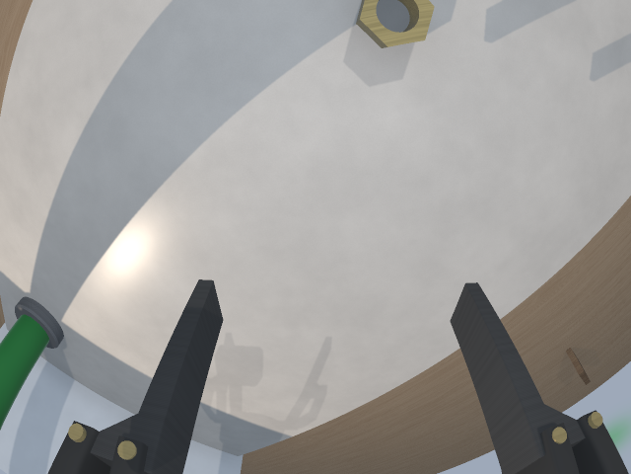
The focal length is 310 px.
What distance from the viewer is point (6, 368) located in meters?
0.222

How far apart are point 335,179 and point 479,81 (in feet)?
0.401

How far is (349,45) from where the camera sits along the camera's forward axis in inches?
6.43

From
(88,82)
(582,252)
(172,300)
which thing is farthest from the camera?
(582,252)

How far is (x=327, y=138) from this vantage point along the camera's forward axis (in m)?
0.196

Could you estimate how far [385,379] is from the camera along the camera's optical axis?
34.3 centimetres

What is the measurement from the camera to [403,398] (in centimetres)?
203.1

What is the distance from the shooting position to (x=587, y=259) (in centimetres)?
133.8

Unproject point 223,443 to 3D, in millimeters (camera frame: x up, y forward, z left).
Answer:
(-402, 493, 180)

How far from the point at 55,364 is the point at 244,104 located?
0.580 m

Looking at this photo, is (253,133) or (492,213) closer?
(253,133)

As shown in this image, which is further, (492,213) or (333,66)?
(492,213)

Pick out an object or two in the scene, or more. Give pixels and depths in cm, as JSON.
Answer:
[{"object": "nut", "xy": [387, 38], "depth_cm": 14.3}]

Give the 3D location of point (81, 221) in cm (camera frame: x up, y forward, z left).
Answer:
(1.4, 23.3, 21.9)

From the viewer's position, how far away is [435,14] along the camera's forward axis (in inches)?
5.83

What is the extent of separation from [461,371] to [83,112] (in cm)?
230.9

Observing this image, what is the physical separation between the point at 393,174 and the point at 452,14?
11.8cm

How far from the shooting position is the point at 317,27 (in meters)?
0.157
